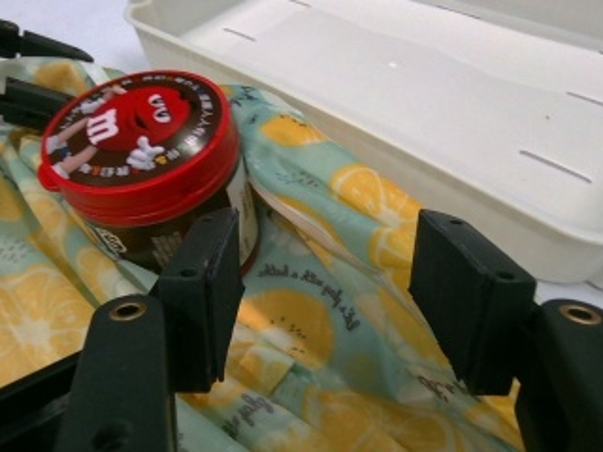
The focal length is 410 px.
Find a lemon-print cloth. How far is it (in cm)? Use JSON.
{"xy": [340, 383], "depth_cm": 14.9}
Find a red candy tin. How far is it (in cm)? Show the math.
Pixel: (144, 166)
Opposite edges: (62, 195), (239, 159)
Apparent size = sqrt((239 - 62)^2 + (195 - 159)^2) = 181 px
Real size ≈ 5.8 cm
Depth = focal length * real size / apparent size = 410 * 5.8 / 181 = 13.1 cm
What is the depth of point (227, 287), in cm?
8.7
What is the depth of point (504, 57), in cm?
26.3
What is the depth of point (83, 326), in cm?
12.5
